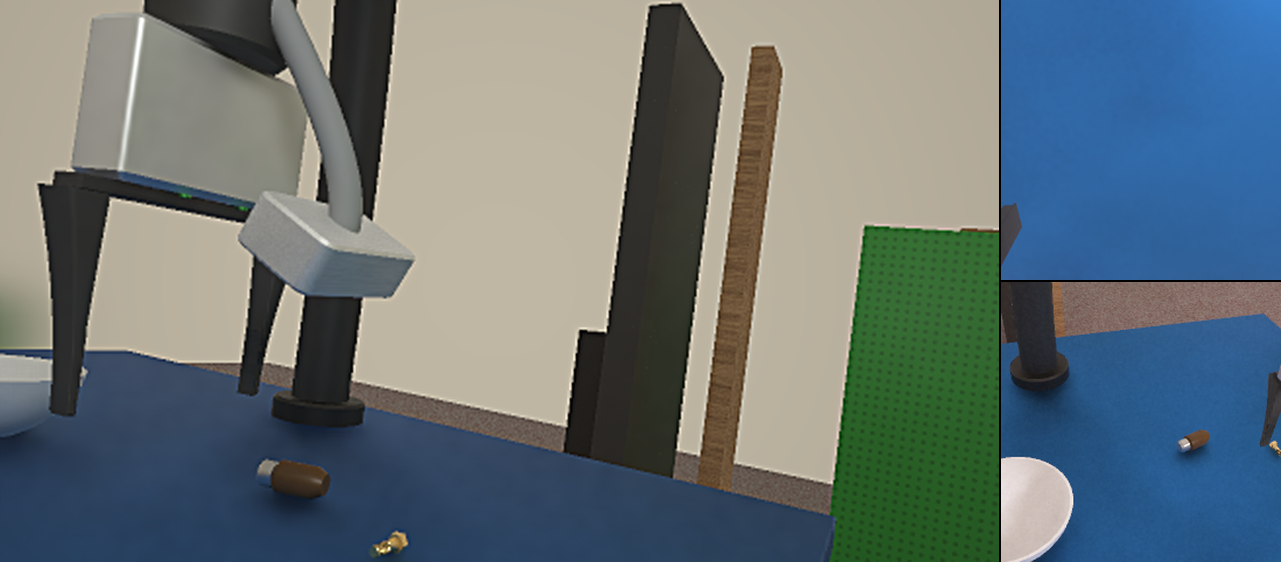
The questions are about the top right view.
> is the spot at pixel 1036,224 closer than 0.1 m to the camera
no
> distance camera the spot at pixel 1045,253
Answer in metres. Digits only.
0.203
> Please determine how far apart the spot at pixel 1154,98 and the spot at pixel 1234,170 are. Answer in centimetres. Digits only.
6.7
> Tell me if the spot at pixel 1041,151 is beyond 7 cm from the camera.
yes
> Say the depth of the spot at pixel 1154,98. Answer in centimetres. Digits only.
14.3
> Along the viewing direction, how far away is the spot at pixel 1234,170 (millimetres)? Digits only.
164
